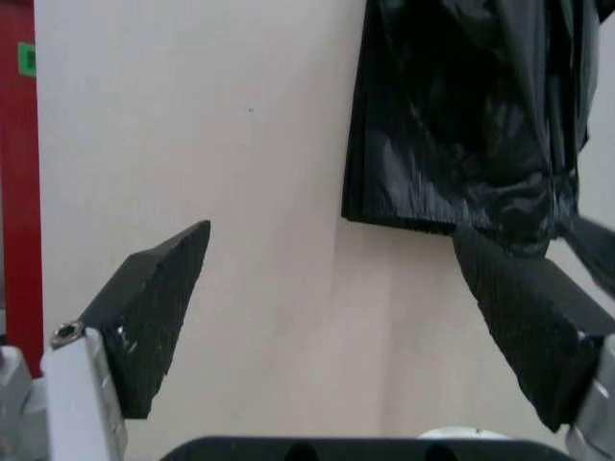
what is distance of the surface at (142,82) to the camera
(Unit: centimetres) 41.1 centimetres.
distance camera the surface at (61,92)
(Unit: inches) 16.0 inches.
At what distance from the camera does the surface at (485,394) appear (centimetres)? 51.3 centimetres.
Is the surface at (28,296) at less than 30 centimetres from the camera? Nope.
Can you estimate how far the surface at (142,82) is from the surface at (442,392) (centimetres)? 57.1 centimetres.
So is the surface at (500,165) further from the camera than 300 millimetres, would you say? Yep.
